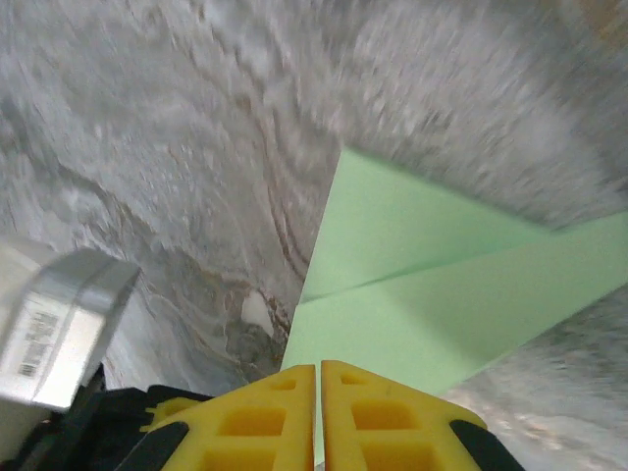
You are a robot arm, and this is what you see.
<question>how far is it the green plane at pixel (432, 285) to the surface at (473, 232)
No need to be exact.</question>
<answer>~2 centimetres</answer>
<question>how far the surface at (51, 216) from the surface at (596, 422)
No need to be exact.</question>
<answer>~40 centimetres</answer>
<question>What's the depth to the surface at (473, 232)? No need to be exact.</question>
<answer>~10 centimetres</answer>
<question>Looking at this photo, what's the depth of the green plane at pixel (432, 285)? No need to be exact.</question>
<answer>~11 centimetres</answer>
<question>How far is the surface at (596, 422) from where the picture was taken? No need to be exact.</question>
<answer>~9 centimetres</answer>
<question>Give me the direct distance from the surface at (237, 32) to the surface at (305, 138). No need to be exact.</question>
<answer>~6 centimetres</answer>
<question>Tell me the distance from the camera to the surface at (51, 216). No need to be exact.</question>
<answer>~34 centimetres</answer>
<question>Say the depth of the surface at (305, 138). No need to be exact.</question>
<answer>~14 centimetres</answer>
